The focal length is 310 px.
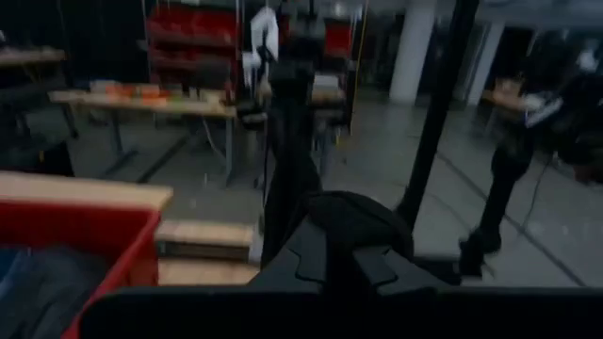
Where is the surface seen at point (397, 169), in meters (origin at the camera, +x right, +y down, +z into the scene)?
(1.149, -0.030, 3.756)

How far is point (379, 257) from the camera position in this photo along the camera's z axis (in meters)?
0.07

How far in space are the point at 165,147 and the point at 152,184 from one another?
95.0cm

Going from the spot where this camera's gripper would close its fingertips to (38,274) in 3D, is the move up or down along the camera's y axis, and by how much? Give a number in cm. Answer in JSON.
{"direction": "down", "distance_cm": 18.3}

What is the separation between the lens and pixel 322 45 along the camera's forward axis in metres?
0.49

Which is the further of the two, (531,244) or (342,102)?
(531,244)

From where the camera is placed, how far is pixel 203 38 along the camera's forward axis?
12.318 ft

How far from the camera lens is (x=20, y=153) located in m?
2.08

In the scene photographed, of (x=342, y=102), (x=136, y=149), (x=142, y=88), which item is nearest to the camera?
(x=342, y=102)

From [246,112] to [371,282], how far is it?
479mm

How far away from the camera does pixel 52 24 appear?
11.319ft

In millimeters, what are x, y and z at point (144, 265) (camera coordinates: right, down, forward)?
(-339, 198, 645)

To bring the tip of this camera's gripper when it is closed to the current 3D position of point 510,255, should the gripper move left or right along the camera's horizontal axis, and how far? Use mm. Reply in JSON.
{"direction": "right", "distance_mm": 1674}

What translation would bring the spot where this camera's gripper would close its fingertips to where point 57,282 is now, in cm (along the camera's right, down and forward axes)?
(-46.9, 18.7, 45.3)

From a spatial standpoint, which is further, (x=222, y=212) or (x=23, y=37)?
(x=23, y=37)

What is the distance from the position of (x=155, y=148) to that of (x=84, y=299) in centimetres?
343.8

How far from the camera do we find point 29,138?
2.33 meters

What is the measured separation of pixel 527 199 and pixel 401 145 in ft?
5.72

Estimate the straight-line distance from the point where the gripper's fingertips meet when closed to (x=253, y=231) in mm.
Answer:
981

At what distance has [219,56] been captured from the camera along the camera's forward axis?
12.669ft

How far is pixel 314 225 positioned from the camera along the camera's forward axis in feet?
0.30

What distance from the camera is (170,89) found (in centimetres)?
308.8

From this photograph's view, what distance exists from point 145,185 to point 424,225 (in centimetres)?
258.4

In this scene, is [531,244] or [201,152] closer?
[531,244]

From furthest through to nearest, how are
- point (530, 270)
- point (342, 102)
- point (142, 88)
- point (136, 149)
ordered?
point (136, 149), point (142, 88), point (530, 270), point (342, 102)

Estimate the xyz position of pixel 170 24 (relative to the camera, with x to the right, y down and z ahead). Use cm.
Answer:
(-163.7, -181.9, 370.3)

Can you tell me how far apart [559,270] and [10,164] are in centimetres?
397.7
